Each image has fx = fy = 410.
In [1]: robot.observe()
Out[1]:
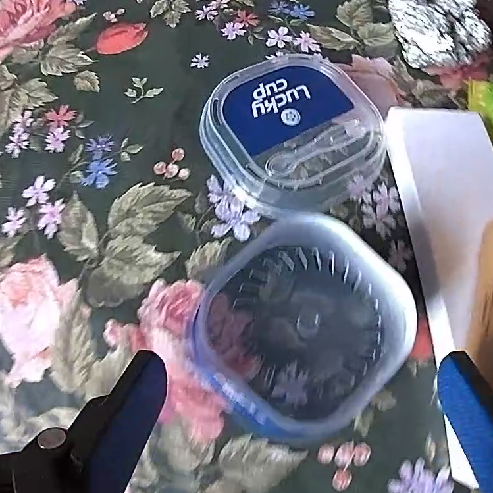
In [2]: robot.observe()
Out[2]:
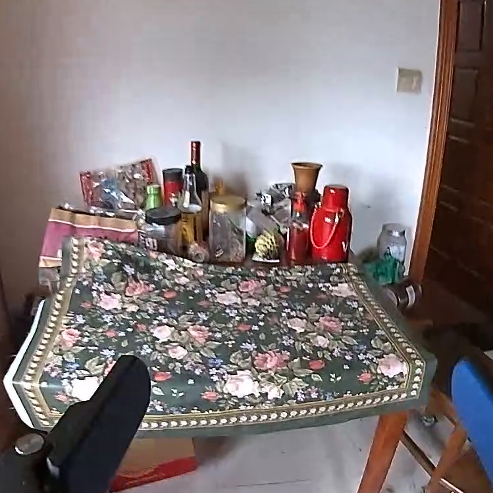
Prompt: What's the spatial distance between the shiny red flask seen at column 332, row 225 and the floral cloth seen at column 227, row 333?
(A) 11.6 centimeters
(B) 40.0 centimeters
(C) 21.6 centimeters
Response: (B)

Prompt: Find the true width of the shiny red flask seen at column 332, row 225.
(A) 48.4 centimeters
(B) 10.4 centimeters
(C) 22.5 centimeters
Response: (B)

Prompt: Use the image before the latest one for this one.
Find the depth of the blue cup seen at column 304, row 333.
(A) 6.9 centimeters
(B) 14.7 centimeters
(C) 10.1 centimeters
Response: (B)

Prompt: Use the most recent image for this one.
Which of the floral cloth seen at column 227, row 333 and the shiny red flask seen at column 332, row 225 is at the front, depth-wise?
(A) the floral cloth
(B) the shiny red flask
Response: (A)

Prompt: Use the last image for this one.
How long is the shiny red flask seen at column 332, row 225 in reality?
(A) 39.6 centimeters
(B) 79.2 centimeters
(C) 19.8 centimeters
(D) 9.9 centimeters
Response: (C)

